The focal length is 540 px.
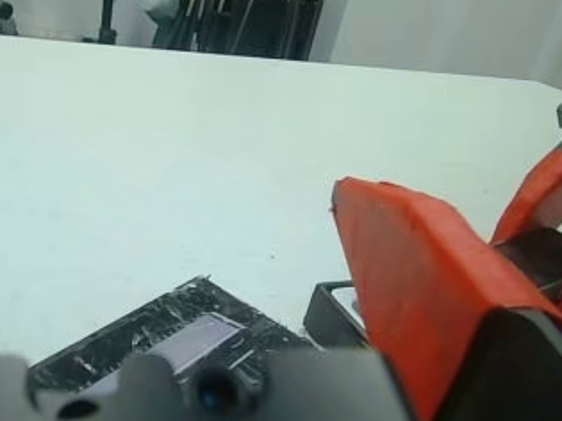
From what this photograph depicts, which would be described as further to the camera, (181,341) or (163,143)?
(163,143)

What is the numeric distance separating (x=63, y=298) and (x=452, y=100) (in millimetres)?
636

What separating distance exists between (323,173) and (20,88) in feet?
0.86

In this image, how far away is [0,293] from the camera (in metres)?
0.19

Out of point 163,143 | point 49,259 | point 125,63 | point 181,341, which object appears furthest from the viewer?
point 125,63

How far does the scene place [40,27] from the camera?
249.6 centimetres

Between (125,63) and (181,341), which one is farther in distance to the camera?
(125,63)

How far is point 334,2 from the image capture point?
217.3cm

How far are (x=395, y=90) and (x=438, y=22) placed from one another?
7.807ft

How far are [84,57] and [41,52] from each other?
46 millimetres

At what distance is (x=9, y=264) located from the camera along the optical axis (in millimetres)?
210

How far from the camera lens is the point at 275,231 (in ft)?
0.99

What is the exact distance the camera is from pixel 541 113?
2.577 ft

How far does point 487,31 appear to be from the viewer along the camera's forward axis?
3.00 meters

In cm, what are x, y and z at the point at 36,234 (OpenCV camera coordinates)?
(-11.3, 1.1, 23.5)

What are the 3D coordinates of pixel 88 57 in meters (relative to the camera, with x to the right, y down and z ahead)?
(-0.208, -0.170, 0.569)

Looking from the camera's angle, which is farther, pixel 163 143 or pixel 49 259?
pixel 163 143

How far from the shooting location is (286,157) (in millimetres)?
412

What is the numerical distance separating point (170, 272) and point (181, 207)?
0.222 ft

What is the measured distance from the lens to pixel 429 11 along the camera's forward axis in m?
2.88

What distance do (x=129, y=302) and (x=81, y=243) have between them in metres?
0.05

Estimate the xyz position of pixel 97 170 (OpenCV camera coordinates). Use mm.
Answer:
(-111, -25, 316)

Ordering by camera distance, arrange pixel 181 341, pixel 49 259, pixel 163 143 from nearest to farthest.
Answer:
pixel 181 341 < pixel 49 259 < pixel 163 143
